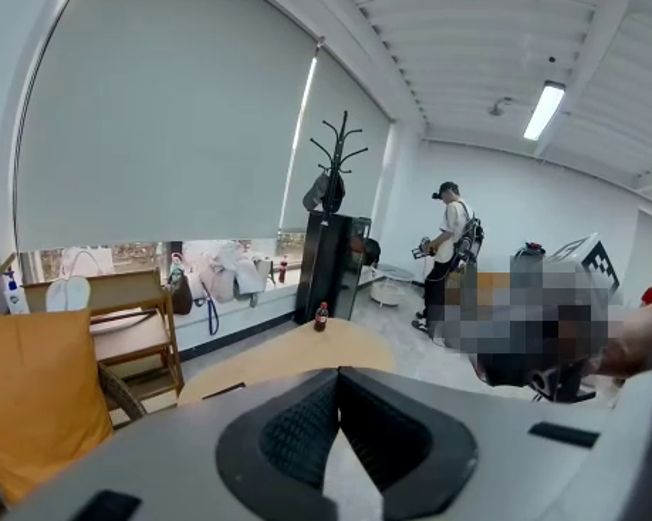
From this vantage point, how far off is the person @ (451, 247)? A rough figure will do.
Answer: 189 centimetres
From this vantage point, how far off is the surface at (237, 131)? A rough figure will do.
Answer: 125 centimetres
From this vantage point, how far off is the surface at (240, 357)? A rough figure will do.
Answer: 82 centimetres
From this vantage point, how far off is the surface at (503, 246)? A rough figure will do.
Answer: 293 centimetres
From this vantage point, how far off is the surface at (264, 94)? A rough figure will do.
Answer: 128 centimetres
From this vantage point, how far off is the surface at (230, 249)? A rough figure will do.
Answer: 136 centimetres
Estimate how far from the lens the surface at (176, 198) is. A rough figure will do.
Answer: 110 centimetres
